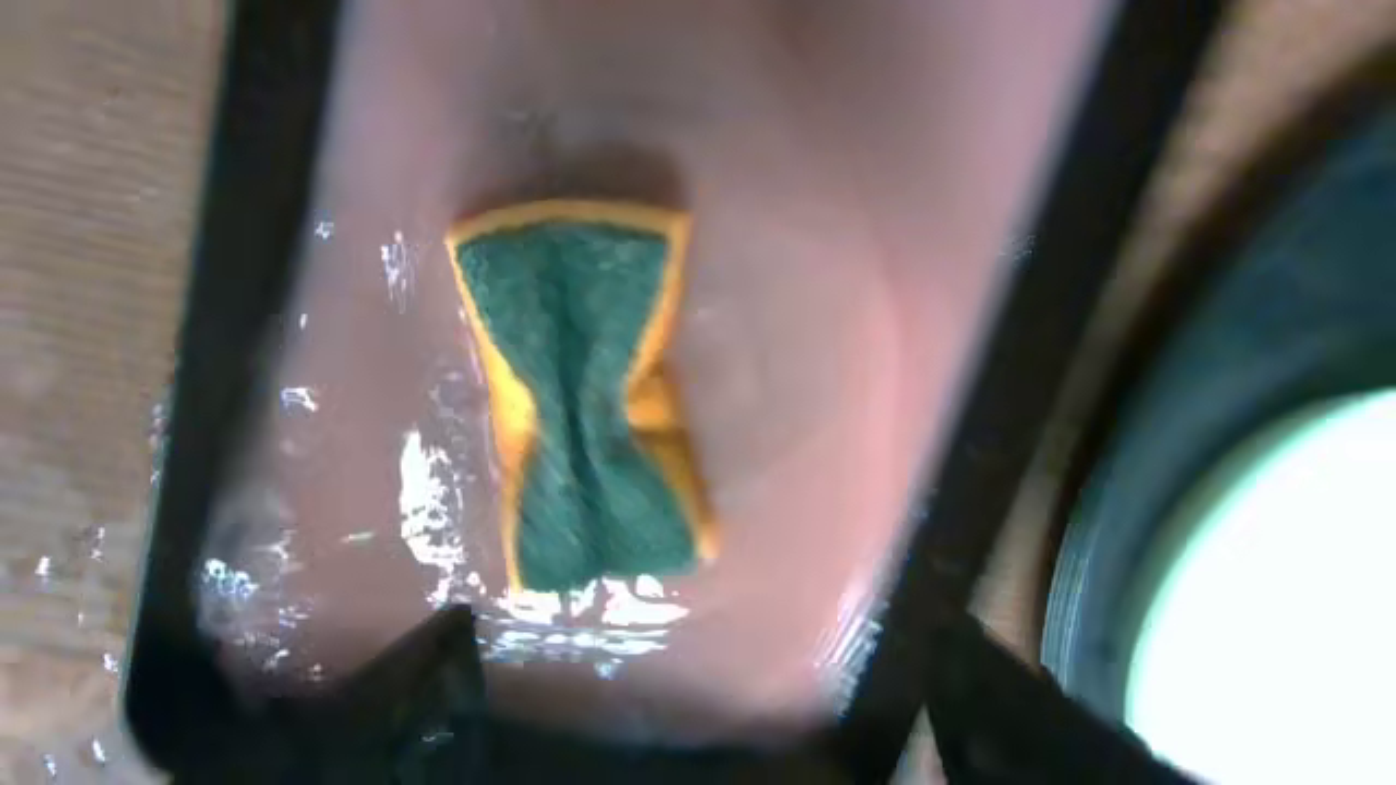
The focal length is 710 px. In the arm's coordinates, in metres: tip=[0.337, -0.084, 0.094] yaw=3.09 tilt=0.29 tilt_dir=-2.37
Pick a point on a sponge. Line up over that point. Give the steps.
Sponge: at (581, 393)
Spot straight below the gripper: (639, 463)
Gap right in the picture ≈ -0.013 m
Gap up in the picture ≈ 0.017 m
Picture right, in the arm's axes = (cos(yaw), sin(yaw)) = (cos(3.09), sin(3.09)) = (-0.999, 0.052)
Picture up, in the arm's axes = (-sin(yaw), cos(yaw)) = (-0.052, -0.999)
Move = gap right × picture right + gap up × picture up = -0.013 × (-0.999, 0.052) + 0.017 × (-0.052, -0.999) = (0.012, -0.018) m
New position = tip + move = (0.337, -0.084) + (0.012, -0.018) = (0.349, -0.102) m
Length of the move = √(0.012² + (-0.018)²) = 0.022 m
Lined up to begin with (within 0.02 m)? 0.022 ≥ 0.02, so no
